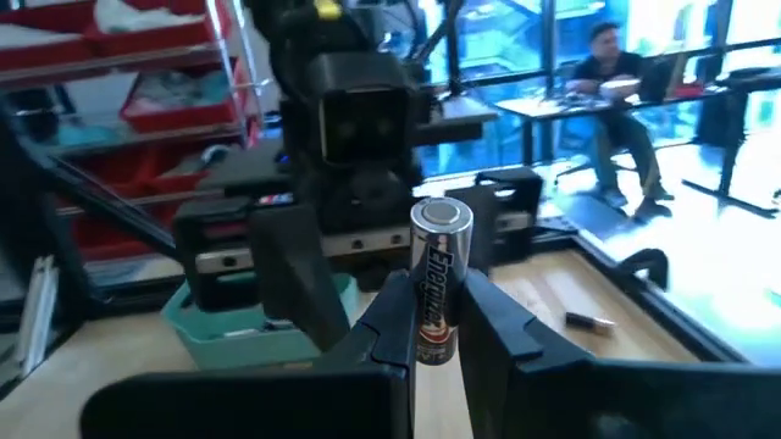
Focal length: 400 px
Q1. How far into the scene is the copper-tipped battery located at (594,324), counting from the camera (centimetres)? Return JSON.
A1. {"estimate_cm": 41.5}

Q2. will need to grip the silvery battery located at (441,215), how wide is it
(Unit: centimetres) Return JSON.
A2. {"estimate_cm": 1.2}

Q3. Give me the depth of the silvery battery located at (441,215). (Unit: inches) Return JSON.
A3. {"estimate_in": 3.6}

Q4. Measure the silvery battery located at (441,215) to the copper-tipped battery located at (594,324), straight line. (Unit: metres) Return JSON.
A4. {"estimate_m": 0.396}

